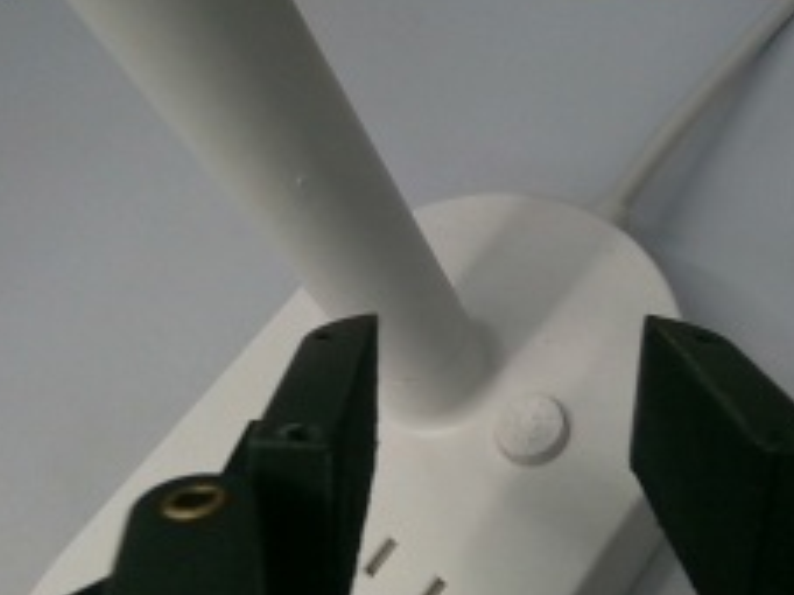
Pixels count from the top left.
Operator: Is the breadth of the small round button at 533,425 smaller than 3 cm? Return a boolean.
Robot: True
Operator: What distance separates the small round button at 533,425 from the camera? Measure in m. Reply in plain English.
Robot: From where the picture was taken, the small round button at 533,425 is about 0.144 m away.
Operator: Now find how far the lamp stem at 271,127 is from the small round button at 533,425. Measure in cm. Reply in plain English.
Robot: Measured in 3D, the distance from the small round button at 533,425 to the lamp stem at 271,127 is 7.6 cm.
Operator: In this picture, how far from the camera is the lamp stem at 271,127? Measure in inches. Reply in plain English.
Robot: The camera sees the lamp stem at 271,127 at a depth of 3.8 in.
